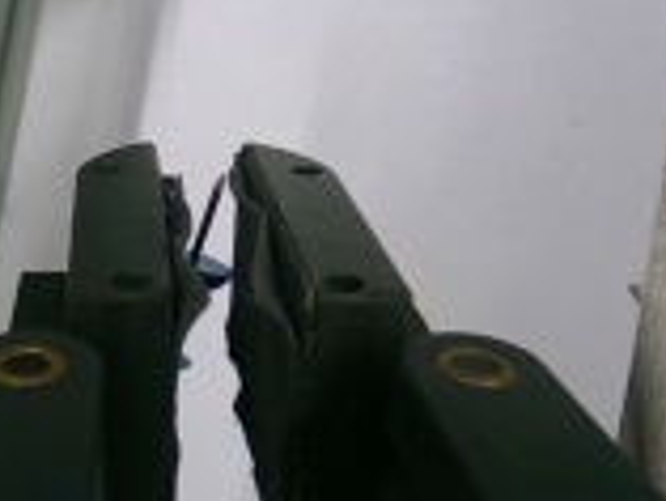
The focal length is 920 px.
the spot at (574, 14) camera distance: 18.8 cm
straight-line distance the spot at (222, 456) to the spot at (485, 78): 8.6 cm
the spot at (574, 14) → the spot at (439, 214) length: 4.6 cm
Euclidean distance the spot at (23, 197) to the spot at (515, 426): 11.5 cm
